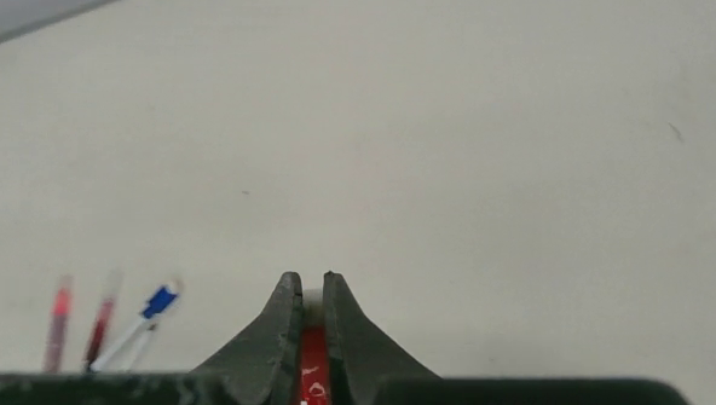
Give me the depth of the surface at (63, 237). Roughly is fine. The picture puts the surface at (63, 237) at a depth of 52 centimeters.
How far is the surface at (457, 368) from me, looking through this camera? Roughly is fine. The distance between the camera and the surface at (457, 368) comes out to 34 centimeters.
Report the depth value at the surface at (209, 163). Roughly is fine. In camera coordinates, the surface at (209, 163) has a depth of 49 centimeters.
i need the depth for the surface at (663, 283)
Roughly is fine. The surface at (663, 283) lies at roughly 32 centimeters from the camera.
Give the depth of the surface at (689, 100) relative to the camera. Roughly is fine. The camera is separated from the surface at (689, 100) by 35 centimeters.
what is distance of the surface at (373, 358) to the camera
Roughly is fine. The z-distance from the camera to the surface at (373, 358) is 9 centimeters.
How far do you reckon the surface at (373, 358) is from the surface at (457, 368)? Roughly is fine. A string stretched from the surface at (373, 358) to the surface at (457, 368) would measure 27 centimeters.
